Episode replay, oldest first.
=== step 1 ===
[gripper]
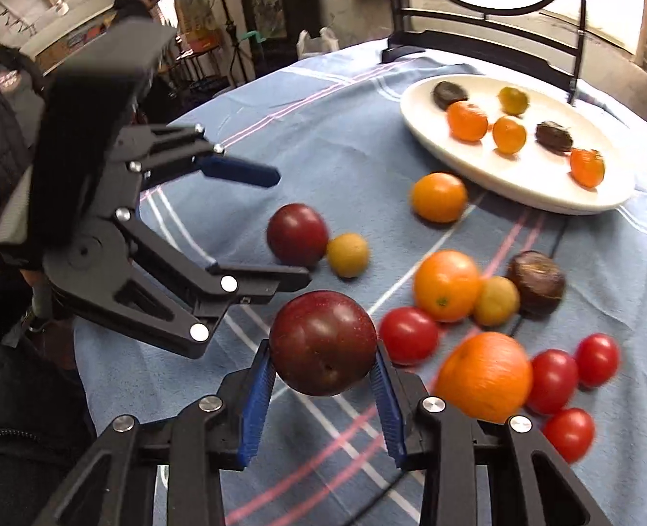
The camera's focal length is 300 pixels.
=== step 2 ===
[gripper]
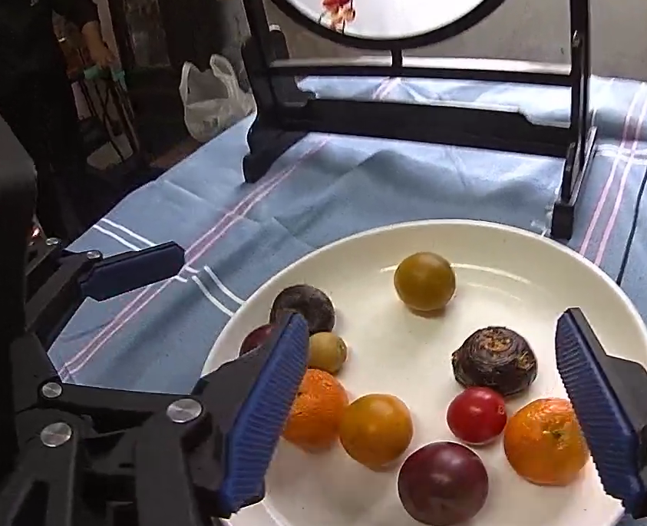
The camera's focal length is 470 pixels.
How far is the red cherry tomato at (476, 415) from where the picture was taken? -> ~0.214 meters
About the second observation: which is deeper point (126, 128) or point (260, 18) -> point (126, 128)
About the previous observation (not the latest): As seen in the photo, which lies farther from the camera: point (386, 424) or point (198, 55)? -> point (198, 55)
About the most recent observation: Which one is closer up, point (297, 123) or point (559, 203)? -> point (559, 203)
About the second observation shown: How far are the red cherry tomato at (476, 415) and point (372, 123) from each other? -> ~0.329 meters
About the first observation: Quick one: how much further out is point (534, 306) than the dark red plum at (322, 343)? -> ~0.036 meters
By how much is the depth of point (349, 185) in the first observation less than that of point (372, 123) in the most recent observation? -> 0.229 meters
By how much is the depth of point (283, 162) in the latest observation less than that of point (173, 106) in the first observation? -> 2.016 meters
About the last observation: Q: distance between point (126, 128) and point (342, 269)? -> ~2.168 meters
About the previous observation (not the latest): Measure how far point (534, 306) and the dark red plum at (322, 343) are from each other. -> ~0.121 meters
